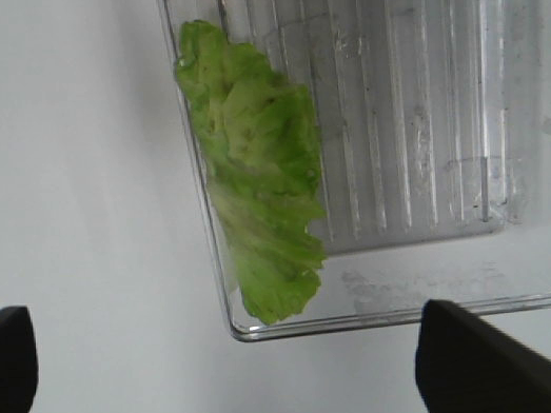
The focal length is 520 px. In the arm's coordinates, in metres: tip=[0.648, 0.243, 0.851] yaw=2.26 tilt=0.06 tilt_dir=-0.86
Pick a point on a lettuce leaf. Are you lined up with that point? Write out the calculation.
Lettuce leaf: pixel (252, 118)
Going straight down, the gripper lands at: (233, 233)
Offset right in the image ≈ 0.006 m
Offset up in the image ≈ 0.030 m
Image right, in the arm's axes = (cos(yaw), sin(yaw)) = (cos(2.26), sin(2.26)) = (-0.636, 0.772)
Image up, in the arm's axes = (-sin(yaw), cos(yaw)) = (-0.772, -0.636)
Move = offset right × image right + offset up × image up = 0.006 × (-0.636, 0.772) + 0.030 × (-0.772, -0.636) = (-0.027, -0.014) m
Goal = tip + move = (0.648, 0.243) + (-0.027, -0.014) = (0.621, 0.229) m
Distance to move = √((-0.027)² + (-0.014)²) = 0.030 m
Lined up (within 0.02 m)? 0.030 ≥ 0.02, so no
